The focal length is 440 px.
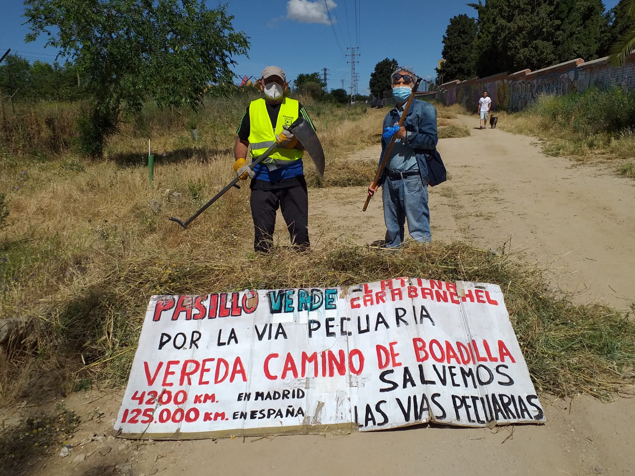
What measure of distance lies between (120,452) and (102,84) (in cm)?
1277

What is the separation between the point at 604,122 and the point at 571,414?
13129mm

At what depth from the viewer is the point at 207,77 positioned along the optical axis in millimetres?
12639

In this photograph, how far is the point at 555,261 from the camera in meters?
4.60

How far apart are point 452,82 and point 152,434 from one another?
4638cm

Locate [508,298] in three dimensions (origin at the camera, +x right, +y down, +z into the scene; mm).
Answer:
(1323, 421, 3025)

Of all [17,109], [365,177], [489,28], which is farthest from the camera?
[489,28]

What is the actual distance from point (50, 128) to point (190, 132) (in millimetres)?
6599

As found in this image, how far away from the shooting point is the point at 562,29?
27.5 metres

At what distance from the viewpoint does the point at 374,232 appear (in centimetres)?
635

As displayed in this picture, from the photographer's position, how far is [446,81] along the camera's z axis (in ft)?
168

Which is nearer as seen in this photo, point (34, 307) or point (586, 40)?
point (34, 307)

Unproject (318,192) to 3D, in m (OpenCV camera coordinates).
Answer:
(0.01, -0.99, 9.59)

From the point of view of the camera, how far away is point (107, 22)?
11.6 metres

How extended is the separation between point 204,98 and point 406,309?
24.3m

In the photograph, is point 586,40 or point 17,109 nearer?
point 17,109

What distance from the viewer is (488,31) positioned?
3257 cm

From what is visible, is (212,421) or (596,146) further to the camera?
(596,146)

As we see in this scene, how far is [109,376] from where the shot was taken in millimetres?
2846

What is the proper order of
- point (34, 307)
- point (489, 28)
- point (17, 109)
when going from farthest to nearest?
point (489, 28)
point (17, 109)
point (34, 307)

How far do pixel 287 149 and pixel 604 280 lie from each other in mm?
3194

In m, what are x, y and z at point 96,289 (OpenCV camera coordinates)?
(-1.58, 0.37, 3.15)

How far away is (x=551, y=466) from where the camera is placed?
211cm
